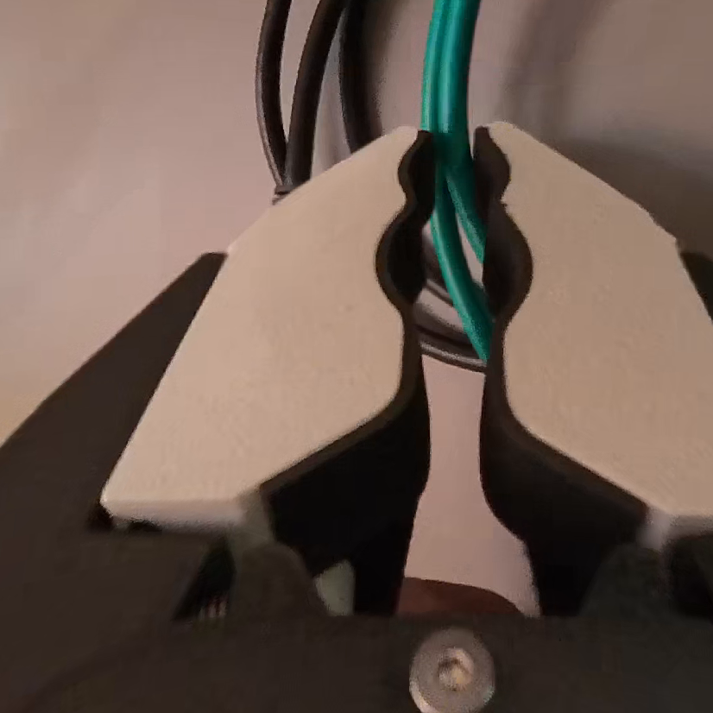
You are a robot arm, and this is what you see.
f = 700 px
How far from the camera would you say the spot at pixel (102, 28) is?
It's about 219 mm away.
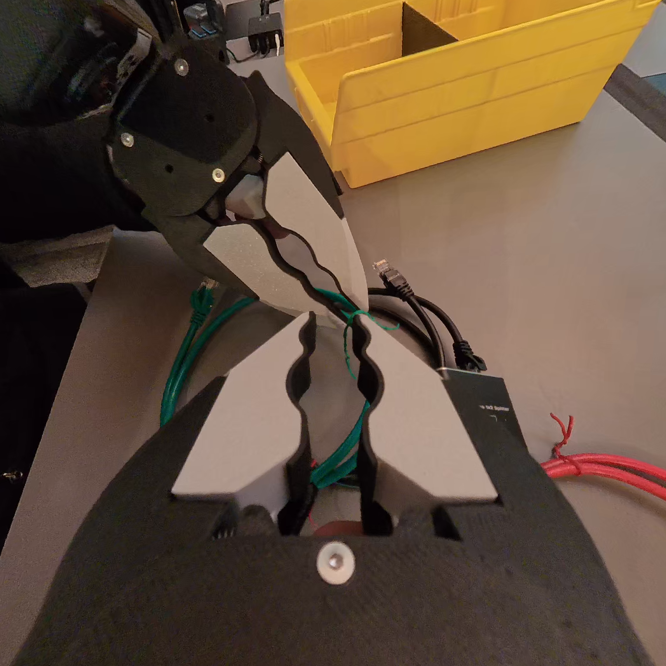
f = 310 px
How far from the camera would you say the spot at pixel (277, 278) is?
It's about 176 mm away.
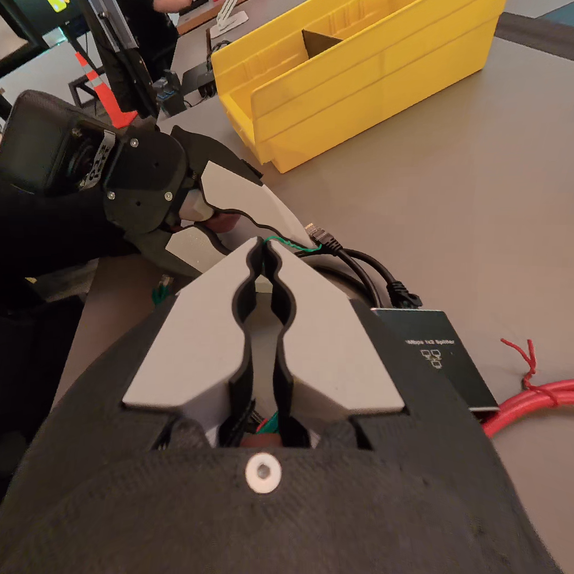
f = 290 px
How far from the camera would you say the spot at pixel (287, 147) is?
It's about 325 mm away.
